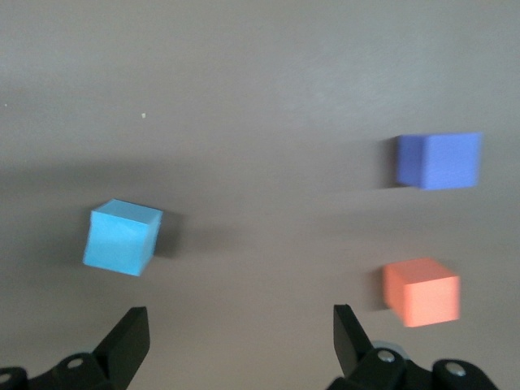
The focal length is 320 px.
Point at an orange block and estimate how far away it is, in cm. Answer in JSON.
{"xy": [421, 288], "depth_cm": 37.8}
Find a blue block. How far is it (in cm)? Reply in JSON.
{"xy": [123, 231], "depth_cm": 32.9}
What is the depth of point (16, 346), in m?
0.41
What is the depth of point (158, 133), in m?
0.37
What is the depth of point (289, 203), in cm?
40.1
